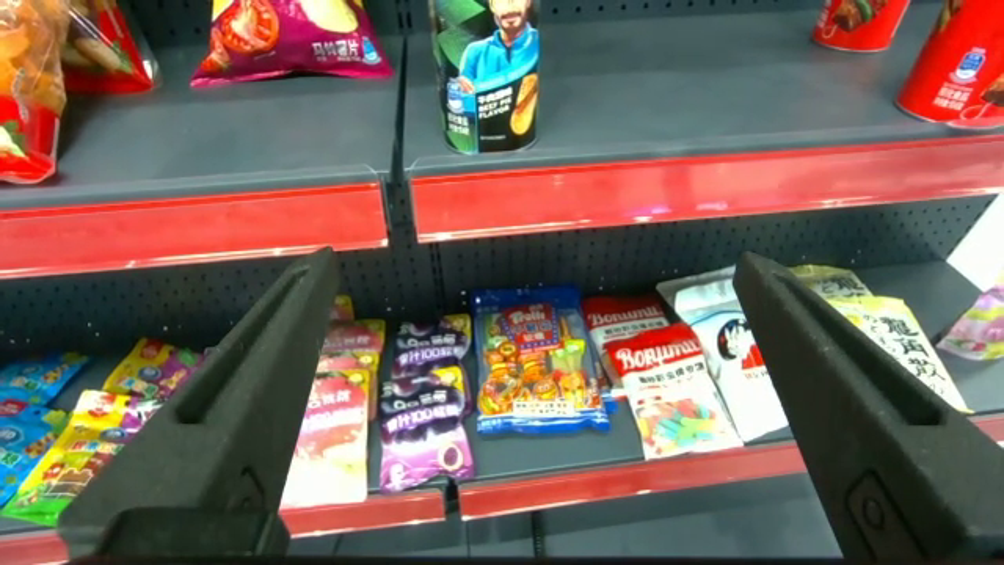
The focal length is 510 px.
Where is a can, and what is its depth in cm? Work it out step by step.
Pixel: (487, 36)
Endpoints: (438, 76), (537, 76)
Size in the image = 537 - 438 = 99 px
Real size ~ 6.0 cm
Depth = focal length * real size / size in the image = 510 * 6.0 / 99 = 30.9 cm
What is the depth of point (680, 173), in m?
0.32
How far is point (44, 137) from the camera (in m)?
0.34
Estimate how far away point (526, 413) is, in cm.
62.6
